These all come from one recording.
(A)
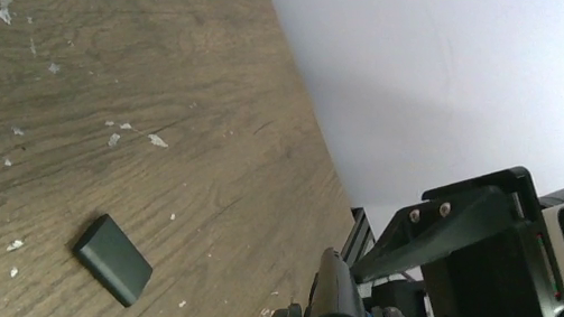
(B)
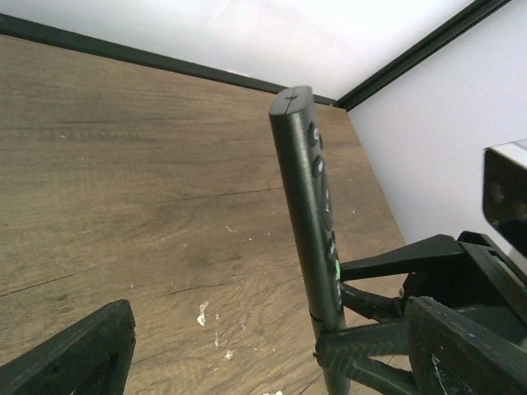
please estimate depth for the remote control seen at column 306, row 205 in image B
Its depth is about 11.0 cm.
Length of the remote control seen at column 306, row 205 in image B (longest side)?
10.3 cm end to end.
